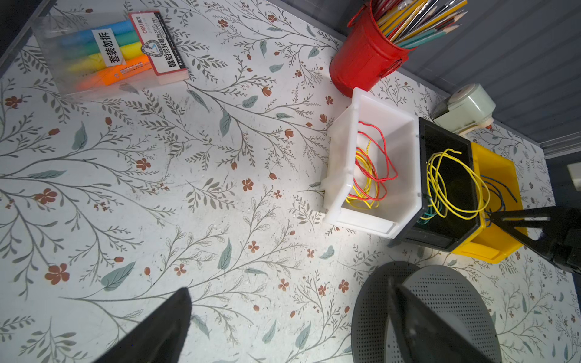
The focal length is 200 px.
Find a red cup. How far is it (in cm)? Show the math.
Location: (370, 57)
Endpoints: (330, 76), (383, 34)
Span in pixels = sqrt((383 - 330)^2 + (76 - 34)^2) = 68 px
Real span: about 10.9 cm
Distance from the camera = focal length * real span / span in pixels = 200 * 10.9 / 68 = 32.1 cm
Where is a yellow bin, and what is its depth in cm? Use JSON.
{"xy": [493, 245], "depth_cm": 38.2}
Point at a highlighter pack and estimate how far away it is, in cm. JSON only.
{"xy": [109, 56], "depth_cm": 24.8}
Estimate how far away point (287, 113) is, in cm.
33.7
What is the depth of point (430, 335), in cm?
6.9
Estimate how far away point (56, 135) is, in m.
0.228
